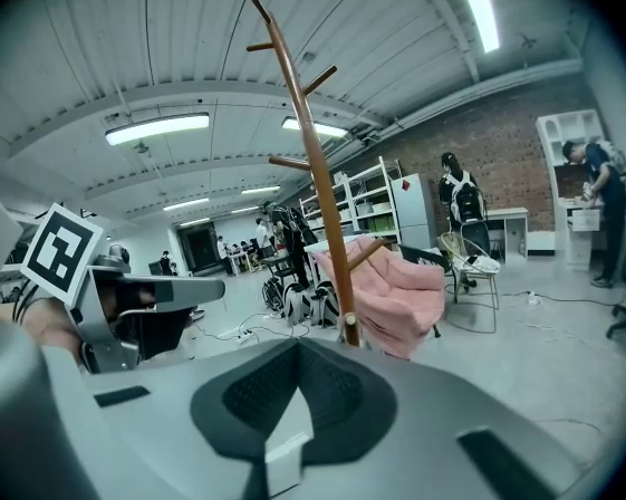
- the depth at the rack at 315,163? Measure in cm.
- approx. 29.4 centimeters
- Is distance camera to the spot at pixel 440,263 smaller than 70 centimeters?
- no
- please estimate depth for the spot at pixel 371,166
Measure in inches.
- approx. 134.8 inches
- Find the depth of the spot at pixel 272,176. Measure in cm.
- approx. 447.1 centimeters
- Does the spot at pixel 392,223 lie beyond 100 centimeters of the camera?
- yes
